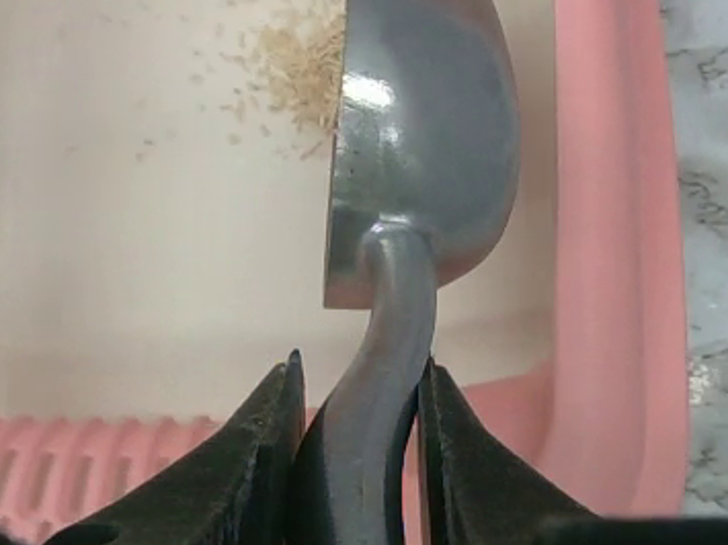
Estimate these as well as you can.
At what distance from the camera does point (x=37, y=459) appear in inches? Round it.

about 9 inches

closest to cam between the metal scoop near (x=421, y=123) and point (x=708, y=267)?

the metal scoop near (x=421, y=123)

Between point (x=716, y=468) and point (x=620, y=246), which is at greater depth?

point (x=716, y=468)

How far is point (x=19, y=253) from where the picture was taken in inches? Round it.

about 14 inches

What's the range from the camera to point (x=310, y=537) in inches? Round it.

about 4 inches

